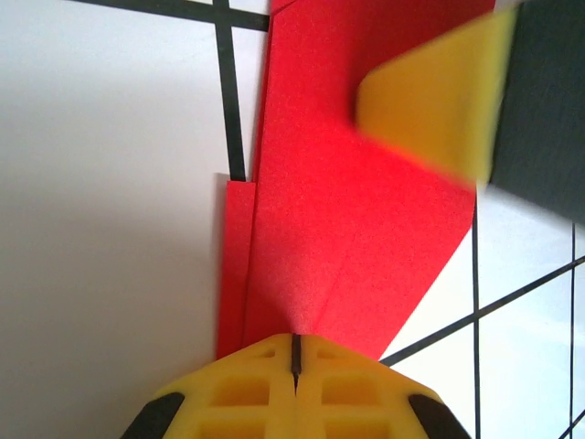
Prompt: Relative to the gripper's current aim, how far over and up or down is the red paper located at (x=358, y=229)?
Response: right 1.8cm, up 2.3cm

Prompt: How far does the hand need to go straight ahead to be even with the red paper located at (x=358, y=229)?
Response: 2.6cm

